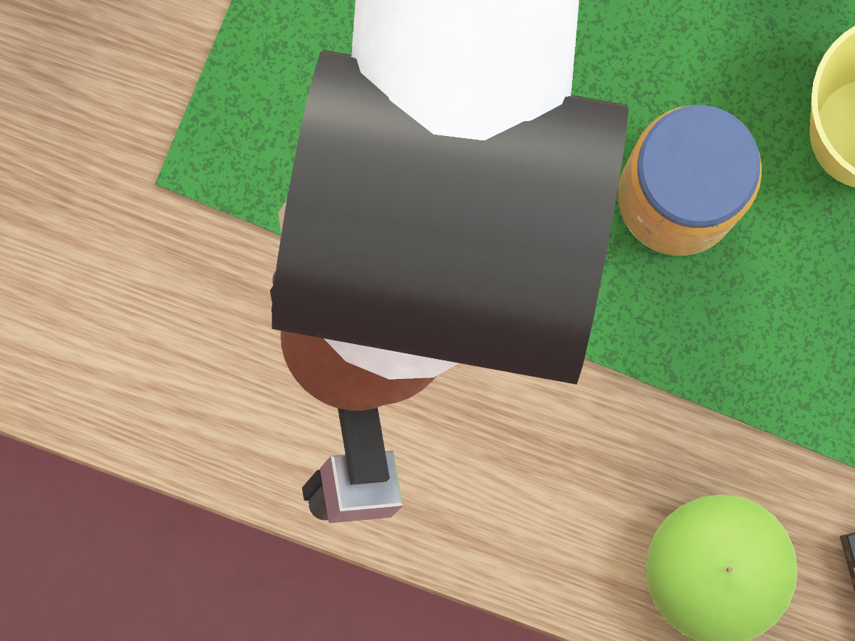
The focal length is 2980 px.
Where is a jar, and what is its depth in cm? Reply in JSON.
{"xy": [689, 179], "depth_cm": 152.7}
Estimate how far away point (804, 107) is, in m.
1.660
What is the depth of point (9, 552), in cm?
256.5
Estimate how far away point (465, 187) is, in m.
1.048
